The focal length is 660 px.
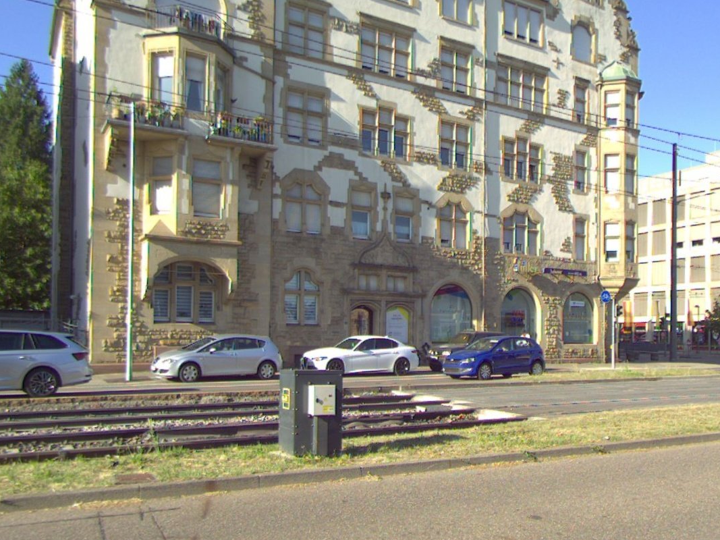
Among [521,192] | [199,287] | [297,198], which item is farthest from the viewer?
[521,192]

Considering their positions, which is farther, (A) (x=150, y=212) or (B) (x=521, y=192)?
(B) (x=521, y=192)

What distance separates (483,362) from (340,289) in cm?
889

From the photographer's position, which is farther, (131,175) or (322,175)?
(322,175)

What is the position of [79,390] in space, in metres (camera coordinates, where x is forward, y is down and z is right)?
(15.00, 2.58, -6.20)

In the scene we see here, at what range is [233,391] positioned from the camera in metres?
14.6

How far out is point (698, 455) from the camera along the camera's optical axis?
23.5 ft

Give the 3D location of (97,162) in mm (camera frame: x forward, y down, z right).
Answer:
(24452, -3595, -9214)

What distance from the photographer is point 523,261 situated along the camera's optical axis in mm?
33624

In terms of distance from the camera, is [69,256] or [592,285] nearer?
[69,256]

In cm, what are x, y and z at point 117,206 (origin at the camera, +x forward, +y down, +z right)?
(2465, -213, -867)

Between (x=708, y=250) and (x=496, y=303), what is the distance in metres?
54.6

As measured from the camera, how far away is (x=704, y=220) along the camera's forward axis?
76316mm

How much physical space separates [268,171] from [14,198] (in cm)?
2531

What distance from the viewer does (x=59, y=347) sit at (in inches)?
585

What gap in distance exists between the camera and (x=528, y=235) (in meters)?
34.5

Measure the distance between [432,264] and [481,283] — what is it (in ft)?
9.76

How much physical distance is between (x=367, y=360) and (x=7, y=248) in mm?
28396

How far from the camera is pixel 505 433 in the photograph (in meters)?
7.88

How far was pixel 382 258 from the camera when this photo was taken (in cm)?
2992

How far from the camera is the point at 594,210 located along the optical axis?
3649cm

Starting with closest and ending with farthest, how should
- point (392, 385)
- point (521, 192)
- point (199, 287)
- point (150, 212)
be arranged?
point (392, 385) < point (150, 212) < point (199, 287) < point (521, 192)

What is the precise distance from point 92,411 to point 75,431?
3.14m
